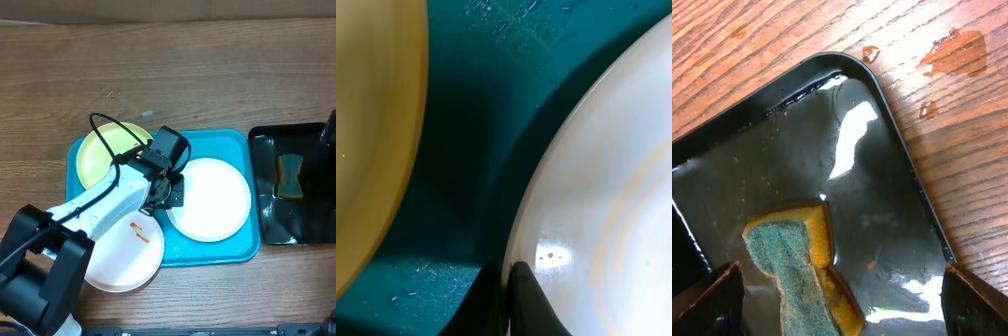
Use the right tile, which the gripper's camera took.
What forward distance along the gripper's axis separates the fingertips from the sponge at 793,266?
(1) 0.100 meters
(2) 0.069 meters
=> (2) 0.069 meters
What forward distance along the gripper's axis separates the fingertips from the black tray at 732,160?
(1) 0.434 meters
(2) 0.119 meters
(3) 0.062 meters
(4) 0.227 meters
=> (2) 0.119 meters
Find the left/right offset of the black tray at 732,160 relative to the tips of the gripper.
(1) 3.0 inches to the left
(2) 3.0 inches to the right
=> (1) 3.0 inches to the left
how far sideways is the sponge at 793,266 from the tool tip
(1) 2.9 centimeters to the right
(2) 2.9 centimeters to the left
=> (2) 2.9 centimeters to the left
